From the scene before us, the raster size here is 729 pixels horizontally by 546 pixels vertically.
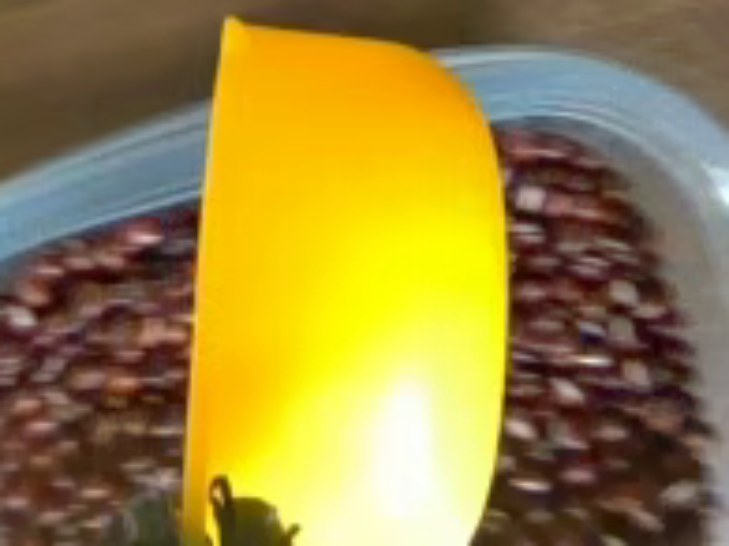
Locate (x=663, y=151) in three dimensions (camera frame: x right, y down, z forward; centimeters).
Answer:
(4.8, -2.0, 20.4)

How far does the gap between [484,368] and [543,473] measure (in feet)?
0.393

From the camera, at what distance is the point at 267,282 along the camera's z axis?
0.112 metres

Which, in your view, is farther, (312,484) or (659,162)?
(659,162)

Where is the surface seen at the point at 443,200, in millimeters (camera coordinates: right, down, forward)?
(7, -7, 122)

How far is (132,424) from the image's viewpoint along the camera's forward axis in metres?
0.234

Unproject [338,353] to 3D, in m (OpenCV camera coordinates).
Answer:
(-0.003, 0.007, 0.114)

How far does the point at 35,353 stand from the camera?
9.05 inches

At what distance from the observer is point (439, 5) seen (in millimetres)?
267

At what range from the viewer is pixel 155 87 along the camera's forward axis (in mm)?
268

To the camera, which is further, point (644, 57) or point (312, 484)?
point (644, 57)

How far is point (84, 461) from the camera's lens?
23.4 centimetres

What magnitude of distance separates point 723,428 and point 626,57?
3.24 inches

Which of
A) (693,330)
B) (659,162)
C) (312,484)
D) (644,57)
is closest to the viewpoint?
(312,484)

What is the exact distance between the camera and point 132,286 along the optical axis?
23.1 centimetres

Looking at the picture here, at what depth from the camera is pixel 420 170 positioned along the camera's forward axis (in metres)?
0.121

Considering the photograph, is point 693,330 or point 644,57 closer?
point 693,330

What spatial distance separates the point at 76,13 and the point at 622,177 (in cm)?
12.4

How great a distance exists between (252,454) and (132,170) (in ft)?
0.322

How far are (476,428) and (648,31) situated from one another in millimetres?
168

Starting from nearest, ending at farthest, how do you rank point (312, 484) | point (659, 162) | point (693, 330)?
point (312, 484) → point (659, 162) → point (693, 330)

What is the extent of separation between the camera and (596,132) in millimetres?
230

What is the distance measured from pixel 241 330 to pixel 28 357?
0.430ft
